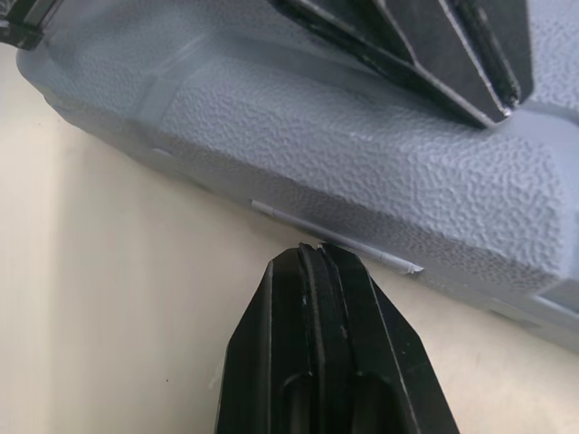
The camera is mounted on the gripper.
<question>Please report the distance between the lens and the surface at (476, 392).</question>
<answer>8.4 cm</answer>
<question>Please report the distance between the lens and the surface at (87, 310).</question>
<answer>11.4 cm</answer>
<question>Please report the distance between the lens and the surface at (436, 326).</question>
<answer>8.9 cm</answer>
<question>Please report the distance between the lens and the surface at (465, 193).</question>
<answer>5.9 cm</answer>
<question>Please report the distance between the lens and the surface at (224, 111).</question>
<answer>7.6 cm</answer>
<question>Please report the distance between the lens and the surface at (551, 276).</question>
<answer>5.6 cm</answer>
